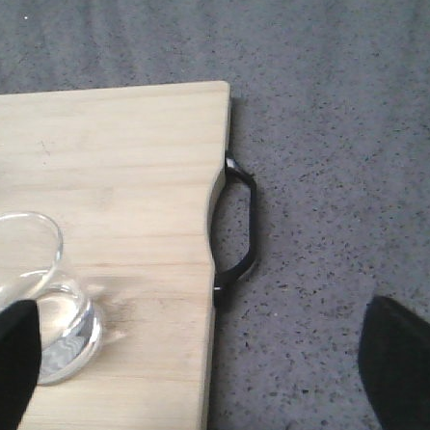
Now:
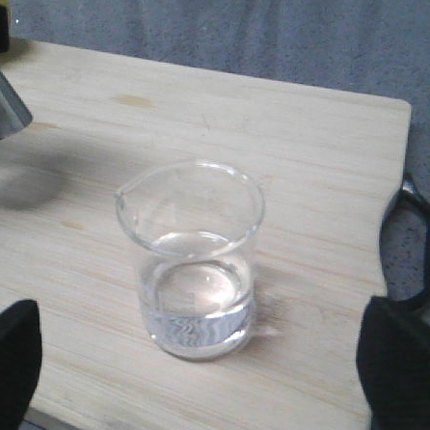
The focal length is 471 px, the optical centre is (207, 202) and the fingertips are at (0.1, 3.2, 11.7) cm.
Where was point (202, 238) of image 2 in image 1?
[25, 279]
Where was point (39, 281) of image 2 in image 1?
out of view
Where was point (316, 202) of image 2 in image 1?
[153, 202]
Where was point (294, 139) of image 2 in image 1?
[129, 144]
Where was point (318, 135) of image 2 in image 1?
[150, 135]
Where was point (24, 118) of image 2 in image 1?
out of view
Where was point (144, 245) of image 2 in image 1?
out of view
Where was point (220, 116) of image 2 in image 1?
[58, 139]
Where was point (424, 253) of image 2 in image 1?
[249, 219]
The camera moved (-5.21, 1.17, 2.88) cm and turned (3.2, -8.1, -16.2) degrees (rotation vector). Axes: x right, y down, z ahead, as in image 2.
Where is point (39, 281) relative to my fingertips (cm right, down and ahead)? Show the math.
Match in image 1: out of view, so can't triangulate
Depth ~ 21.3 cm
Right of the camera = (x - centre x) * depth / focal length = (39 - 207) * 21.3 / 471 = -7.6 cm
Down from the camera = (y - centre y) * depth / focal length = (281 - 202) * 21.3 / 471 = 3.6 cm
Offset = (right, down, depth) - fingertips = (-7.6, 3.6, 21.3) - (0.1, 3.2, 11.7) = (-7.7, 0.4, 9.6) cm
Between the fingers? no
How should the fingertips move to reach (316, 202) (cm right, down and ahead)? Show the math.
Match in image 1: (153, 202)
Lens distortion: small
With the camera's turn undone = (153, 202) rotated by (-3.2, 8.1, 16.2) degrees = (217, 222)
Parallax in x = 217 - 316 = -99 px
Pixels from centre = 217 - 207 = 10 px
Depth = (focal length * move right - pixels from centre * move ahead) / parallax = (471 * (-5.21) - 10 * 2.88) / (-99) = (-2453.91 - 28.8) / (-99) = -2482.71 / (-99) = 25.1 cm
Right of the camera = (x - centre x) * depth / focal length = (316 - 207) * 25.1 / 471 = 5.8 cm
Down from the camera = (y - centre y) * depth / focal length = (202 - 202) * 25.1 / 471 = 0.0 cm
Offset = (right, down, depth) - fingertips = (5.8, 0.0, 25.1) - (0.1, 3.2, 11.7) = (5.7, -3.2, 13.4) cm
Between the fingers? no
